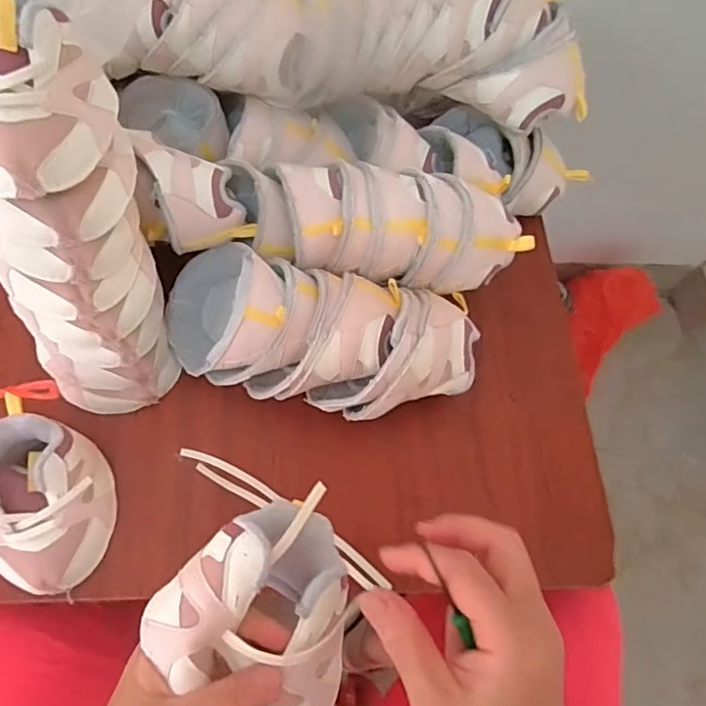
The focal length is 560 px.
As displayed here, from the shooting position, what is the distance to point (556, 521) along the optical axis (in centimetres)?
49.7

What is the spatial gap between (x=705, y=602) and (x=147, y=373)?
109.8 centimetres

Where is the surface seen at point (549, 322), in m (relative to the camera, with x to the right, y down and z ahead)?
(0.191, -0.030, 0.559)

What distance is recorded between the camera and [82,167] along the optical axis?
34.1 centimetres

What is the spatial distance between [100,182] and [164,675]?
0.30 meters

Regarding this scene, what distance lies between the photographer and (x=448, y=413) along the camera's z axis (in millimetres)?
517

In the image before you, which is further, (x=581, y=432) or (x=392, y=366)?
(x=581, y=432)

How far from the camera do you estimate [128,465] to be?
47.5 cm

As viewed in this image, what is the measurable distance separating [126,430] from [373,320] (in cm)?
24.0

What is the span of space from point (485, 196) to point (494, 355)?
0.15 meters

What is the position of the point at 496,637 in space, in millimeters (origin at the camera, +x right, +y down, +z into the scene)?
(63, 126, 257)

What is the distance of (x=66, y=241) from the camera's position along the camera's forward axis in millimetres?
350

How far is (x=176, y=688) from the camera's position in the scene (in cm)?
27.0

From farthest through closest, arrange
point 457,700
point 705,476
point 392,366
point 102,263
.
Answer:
point 705,476, point 392,366, point 102,263, point 457,700

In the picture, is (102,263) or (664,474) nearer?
(102,263)

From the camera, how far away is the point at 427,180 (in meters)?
0.47

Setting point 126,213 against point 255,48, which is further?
point 255,48

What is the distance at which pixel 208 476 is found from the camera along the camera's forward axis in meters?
0.48

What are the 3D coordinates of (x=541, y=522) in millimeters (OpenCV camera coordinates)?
(161, 144, 495)

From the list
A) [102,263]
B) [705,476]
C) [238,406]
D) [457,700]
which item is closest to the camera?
[457,700]

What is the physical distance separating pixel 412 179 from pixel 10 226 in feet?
1.01

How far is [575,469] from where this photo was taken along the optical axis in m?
0.51

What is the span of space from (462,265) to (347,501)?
0.23 meters
